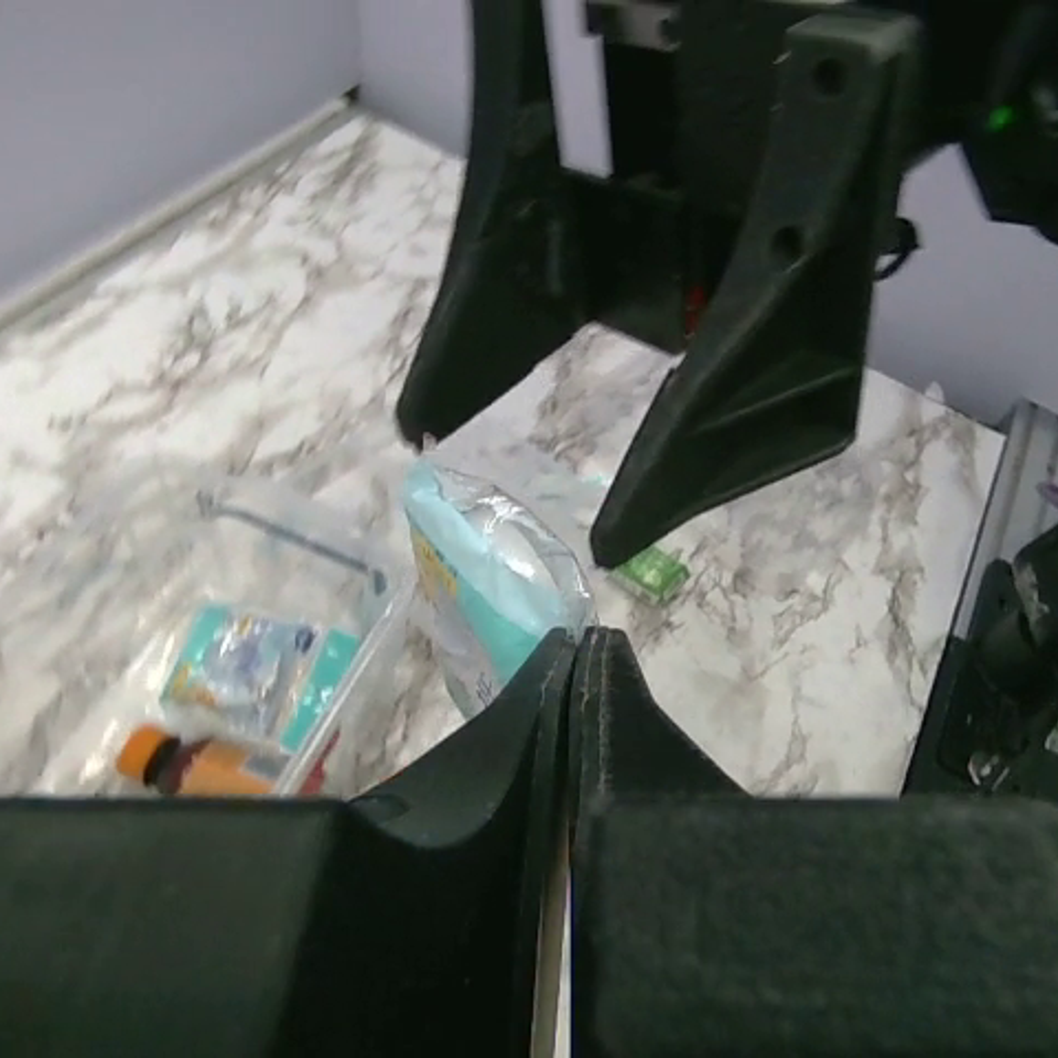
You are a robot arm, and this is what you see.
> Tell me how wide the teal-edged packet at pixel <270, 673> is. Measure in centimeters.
8.6 centimeters wide.
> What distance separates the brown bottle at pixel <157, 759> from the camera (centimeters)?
It's 44.9 centimeters away.
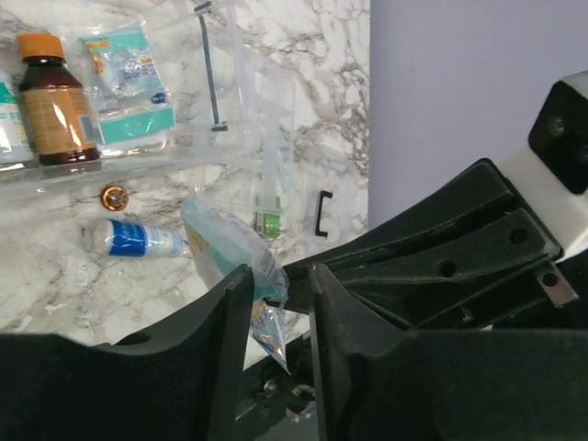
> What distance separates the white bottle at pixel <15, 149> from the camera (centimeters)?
It's 25.9 centimeters away.
